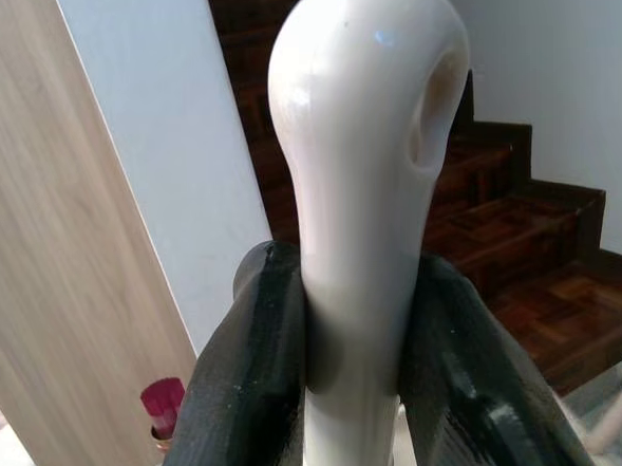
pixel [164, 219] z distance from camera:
21in
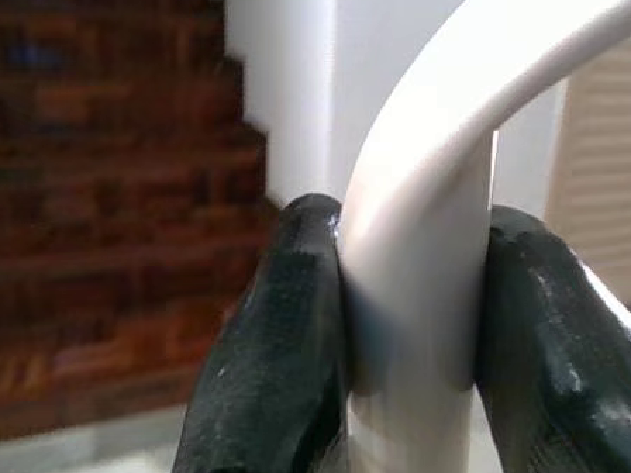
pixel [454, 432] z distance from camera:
4in
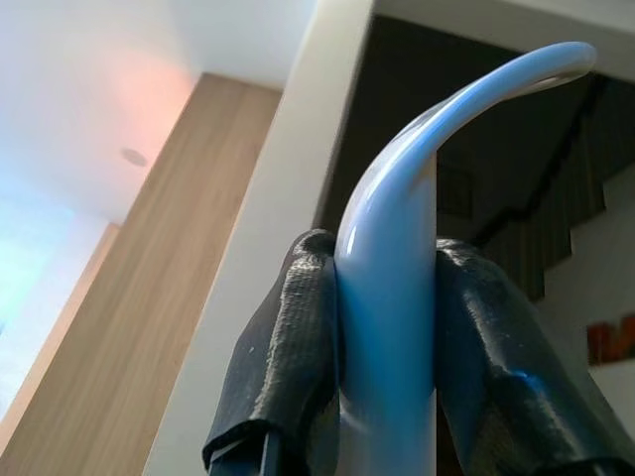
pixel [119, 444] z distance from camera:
36in
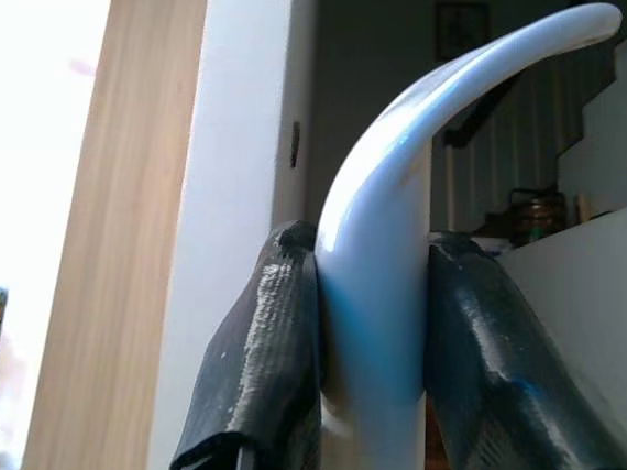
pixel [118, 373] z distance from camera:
41in
